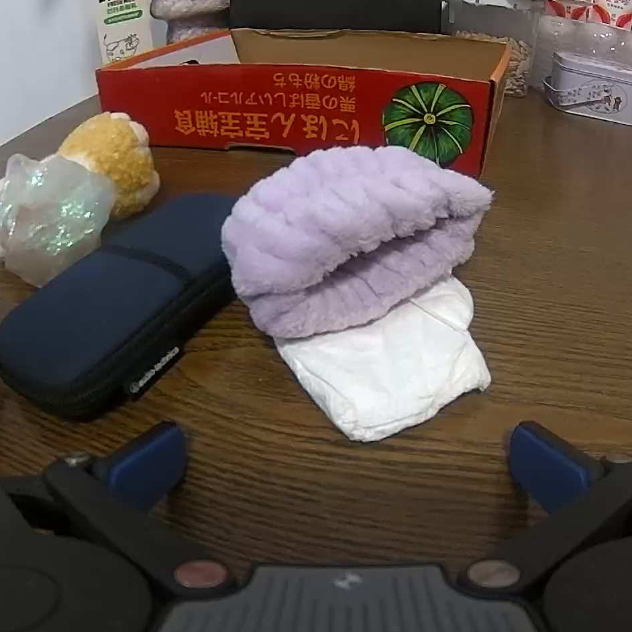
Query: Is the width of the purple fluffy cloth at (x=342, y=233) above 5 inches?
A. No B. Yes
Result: A. No
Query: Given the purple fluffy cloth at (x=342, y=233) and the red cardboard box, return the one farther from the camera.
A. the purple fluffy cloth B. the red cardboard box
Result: B. the red cardboard box
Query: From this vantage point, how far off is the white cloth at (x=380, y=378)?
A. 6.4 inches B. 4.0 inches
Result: A. 6.4 inches
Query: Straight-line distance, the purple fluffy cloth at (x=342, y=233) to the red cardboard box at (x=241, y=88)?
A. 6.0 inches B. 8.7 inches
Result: B. 8.7 inches
